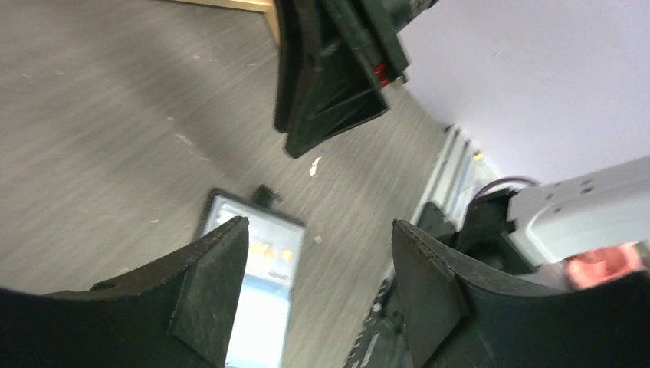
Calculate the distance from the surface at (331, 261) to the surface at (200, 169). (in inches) About 6.6 in
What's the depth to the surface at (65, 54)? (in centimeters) About 28.5 cm
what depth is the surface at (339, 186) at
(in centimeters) About 41.0 cm
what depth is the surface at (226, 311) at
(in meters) About 0.116 m
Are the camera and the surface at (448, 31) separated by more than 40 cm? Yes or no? Yes
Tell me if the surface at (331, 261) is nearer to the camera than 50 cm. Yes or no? Yes
